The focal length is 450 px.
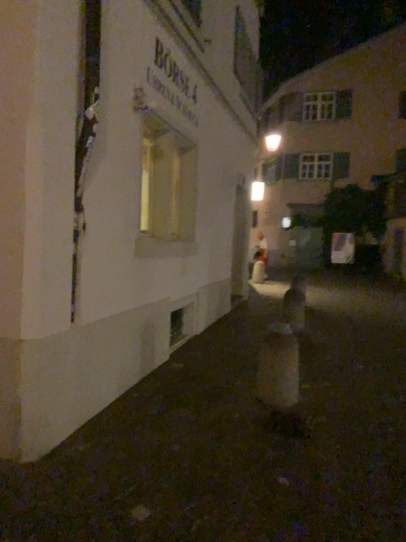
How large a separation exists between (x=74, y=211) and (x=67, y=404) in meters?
1.34

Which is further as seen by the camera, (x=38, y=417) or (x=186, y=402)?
(x=186, y=402)

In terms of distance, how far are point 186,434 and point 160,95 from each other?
3289mm

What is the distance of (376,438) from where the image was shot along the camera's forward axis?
355 centimetres

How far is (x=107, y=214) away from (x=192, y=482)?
2068mm

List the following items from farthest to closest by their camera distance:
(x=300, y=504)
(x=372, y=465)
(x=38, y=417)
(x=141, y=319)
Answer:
(x=141, y=319)
(x=372, y=465)
(x=38, y=417)
(x=300, y=504)

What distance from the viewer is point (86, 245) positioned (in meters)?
3.31

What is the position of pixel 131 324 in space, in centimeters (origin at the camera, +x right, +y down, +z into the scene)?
(-66, 55, 417)

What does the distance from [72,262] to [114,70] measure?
1.60m

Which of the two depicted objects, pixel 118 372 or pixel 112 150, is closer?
pixel 112 150

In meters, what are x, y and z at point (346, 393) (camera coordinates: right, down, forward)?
(1.43, 1.27, 4.46)

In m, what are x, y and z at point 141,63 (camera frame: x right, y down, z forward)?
(-0.55, -1.83, 4.09)

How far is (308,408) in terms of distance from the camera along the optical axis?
4.00 metres

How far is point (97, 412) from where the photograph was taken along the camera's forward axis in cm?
356

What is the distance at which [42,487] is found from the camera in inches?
100

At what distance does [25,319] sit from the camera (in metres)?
2.76

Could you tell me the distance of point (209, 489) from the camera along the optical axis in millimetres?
2658

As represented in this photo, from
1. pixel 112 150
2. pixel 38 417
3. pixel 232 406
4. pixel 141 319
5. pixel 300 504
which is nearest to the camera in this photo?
pixel 300 504

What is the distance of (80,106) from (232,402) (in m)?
2.72

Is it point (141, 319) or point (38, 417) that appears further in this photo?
point (141, 319)

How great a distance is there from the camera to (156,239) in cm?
488

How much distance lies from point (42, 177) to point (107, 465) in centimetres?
183

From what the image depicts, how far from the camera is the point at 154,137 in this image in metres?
4.87
